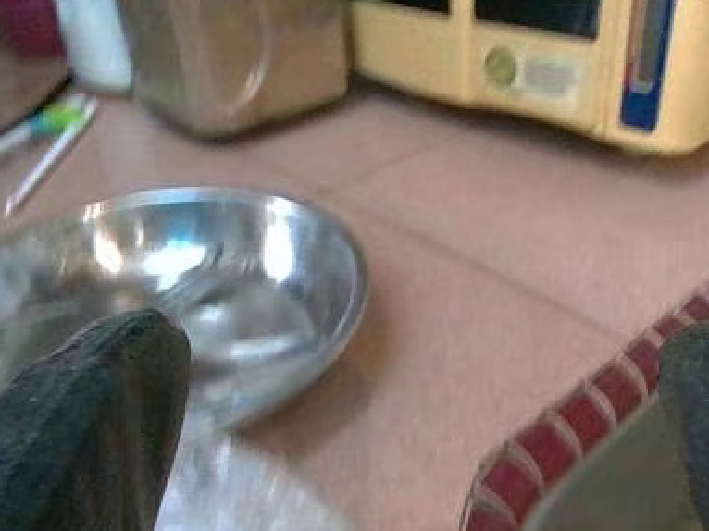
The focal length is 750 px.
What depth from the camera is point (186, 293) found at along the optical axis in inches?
11.91

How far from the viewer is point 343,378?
26.2 cm

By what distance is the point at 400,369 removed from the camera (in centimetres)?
26.4

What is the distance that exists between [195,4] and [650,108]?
0.769 ft

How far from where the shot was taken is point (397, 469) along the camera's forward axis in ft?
0.737

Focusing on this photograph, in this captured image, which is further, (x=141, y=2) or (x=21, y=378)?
(x=141, y=2)

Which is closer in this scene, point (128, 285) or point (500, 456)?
point (500, 456)

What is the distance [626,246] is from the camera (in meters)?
0.320

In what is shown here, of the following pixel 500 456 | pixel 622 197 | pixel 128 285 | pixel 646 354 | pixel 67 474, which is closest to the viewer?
pixel 67 474

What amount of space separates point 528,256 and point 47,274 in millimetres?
200

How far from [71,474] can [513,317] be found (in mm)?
237

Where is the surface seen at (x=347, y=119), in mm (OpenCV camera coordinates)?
(-5, -89, 466)

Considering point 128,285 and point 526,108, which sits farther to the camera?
point 526,108

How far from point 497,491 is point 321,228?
0.409 ft

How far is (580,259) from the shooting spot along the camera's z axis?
0.315 metres

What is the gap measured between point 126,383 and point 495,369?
0.646 feet

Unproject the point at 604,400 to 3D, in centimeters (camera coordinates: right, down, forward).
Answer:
(8.4, 4.6, 24.5)

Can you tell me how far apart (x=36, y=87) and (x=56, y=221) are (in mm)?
302

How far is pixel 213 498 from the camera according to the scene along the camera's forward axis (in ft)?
0.501

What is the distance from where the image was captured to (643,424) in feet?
0.830

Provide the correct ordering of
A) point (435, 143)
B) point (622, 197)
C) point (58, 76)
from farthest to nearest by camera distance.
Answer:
point (58, 76) > point (435, 143) > point (622, 197)

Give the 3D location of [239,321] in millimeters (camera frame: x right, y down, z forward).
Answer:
(-44, 21, 280)

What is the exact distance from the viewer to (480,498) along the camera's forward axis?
212 millimetres
